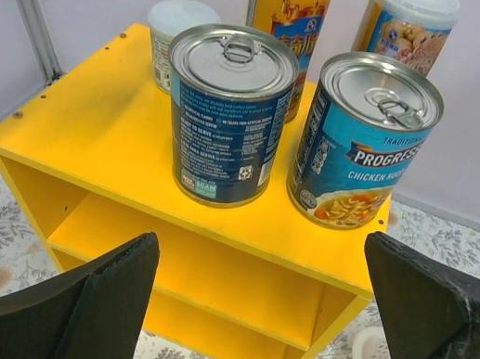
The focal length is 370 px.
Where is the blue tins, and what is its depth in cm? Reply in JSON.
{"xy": [228, 109], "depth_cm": 22.0}
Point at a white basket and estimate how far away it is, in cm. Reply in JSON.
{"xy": [372, 357], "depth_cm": 53.9}
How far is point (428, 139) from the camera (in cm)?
72.1
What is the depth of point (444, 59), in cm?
60.4
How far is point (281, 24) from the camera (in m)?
0.29
